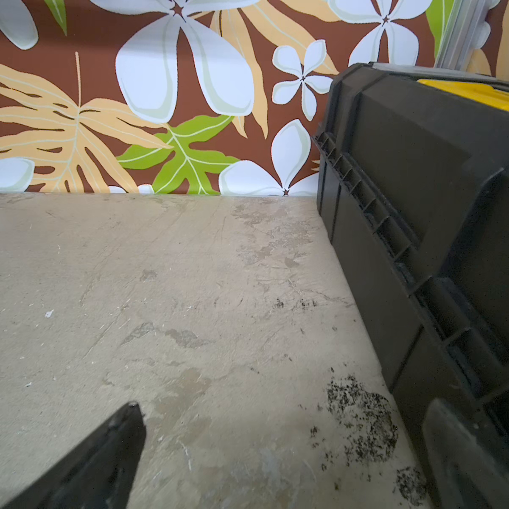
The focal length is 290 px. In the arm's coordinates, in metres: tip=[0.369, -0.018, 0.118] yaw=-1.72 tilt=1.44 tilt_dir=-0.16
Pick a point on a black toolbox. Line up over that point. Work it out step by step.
Black toolbox: pixel (494, 221)
Going straight down, the gripper lands: below the image
Error right in the image: about 0.088 m
Error up in the image: about 0.059 m
Image right, in the arm's axes = (cos(yaw), sin(yaw)) = (cos(-1.72), sin(-1.72)) = (-0.149, -0.989)
Image up, in the arm's axes = (-sin(yaw), cos(yaw)) = (0.989, -0.149)
Move = error right * image right + error up * image up = 0.088 * (-0.149, -0.989) + 0.059 * (0.989, -0.149) = (0.045, -0.096) m
Target = tip + move = (0.369, -0.018) + (0.045, -0.096) = (0.414, -0.114) m
Distance to move = sqrt(0.045^2 + (-0.096)^2) = 0.106 m
Lined up before the move (within 0.02 m)? 0.106 >= 0.02, so no
